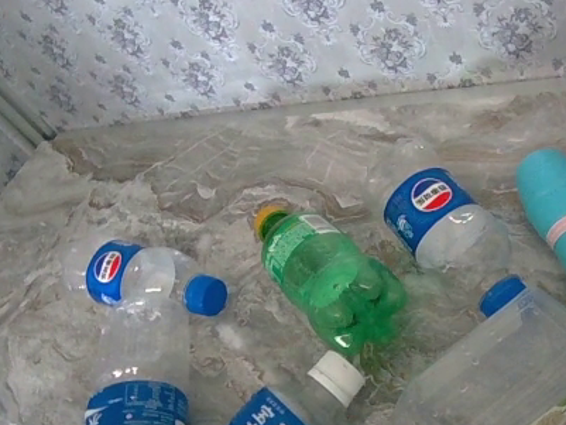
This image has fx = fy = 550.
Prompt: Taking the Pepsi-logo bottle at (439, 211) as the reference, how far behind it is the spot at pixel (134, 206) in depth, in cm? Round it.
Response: about 25 centimetres

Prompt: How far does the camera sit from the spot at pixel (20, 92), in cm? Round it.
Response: about 79 centimetres

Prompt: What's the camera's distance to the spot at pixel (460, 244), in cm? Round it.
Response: about 33 centimetres

